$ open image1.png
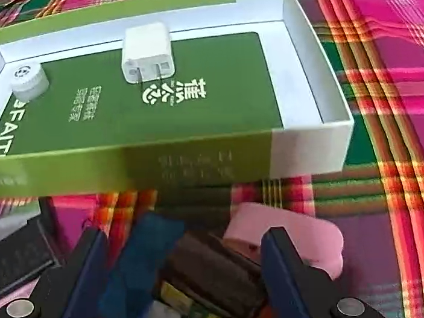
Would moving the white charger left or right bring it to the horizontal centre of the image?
right
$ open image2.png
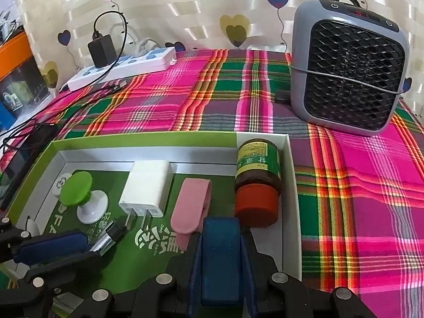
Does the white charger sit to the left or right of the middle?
left
